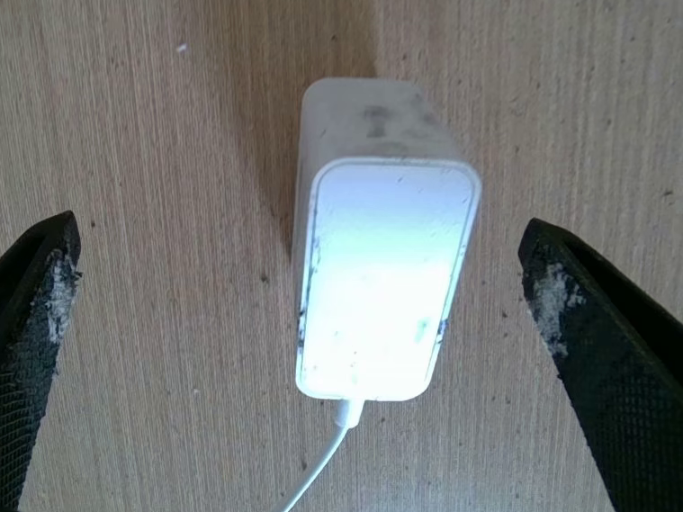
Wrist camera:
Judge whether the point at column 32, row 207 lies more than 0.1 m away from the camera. yes
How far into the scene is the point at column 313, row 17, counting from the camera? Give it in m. 0.152 m
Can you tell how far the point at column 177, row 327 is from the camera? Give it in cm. 17.6 cm
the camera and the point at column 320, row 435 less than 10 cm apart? no
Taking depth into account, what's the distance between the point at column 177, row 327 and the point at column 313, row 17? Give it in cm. 9.8 cm
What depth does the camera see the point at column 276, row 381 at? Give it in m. 0.186 m
